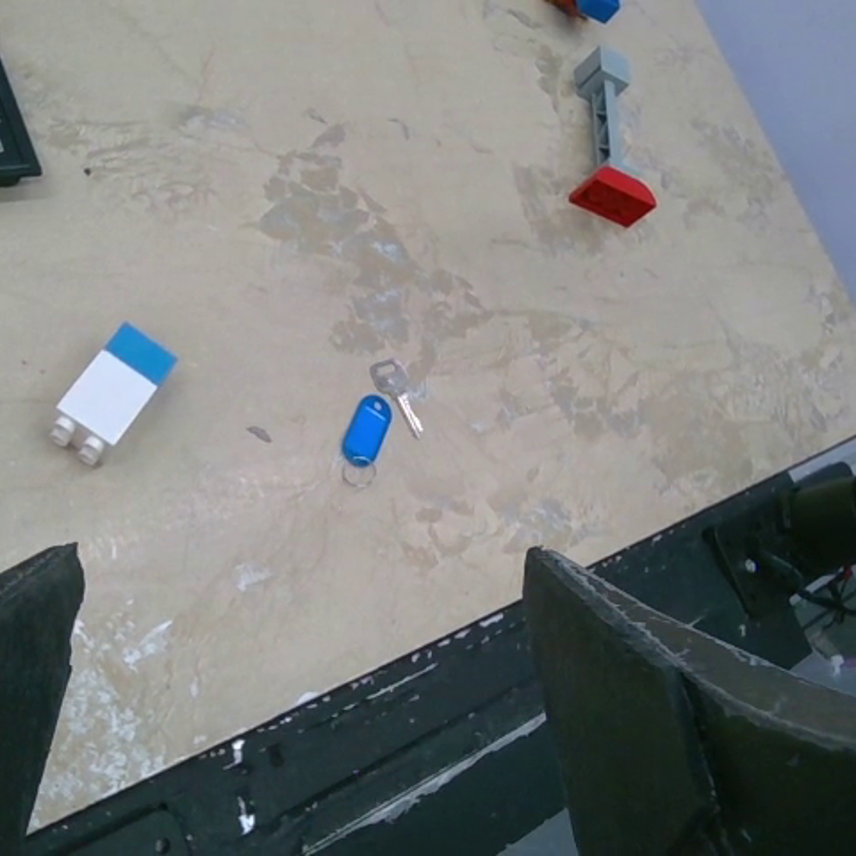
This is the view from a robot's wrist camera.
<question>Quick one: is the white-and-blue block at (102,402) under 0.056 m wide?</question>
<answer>Yes.</answer>
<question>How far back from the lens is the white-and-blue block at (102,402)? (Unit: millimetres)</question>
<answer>It's roughly 358 mm from the lens.</answer>
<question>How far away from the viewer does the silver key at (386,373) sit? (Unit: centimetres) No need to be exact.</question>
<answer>Its depth is about 48 cm.</answer>
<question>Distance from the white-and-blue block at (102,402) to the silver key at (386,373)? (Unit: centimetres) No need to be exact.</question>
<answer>Looks like 19 cm.</answer>
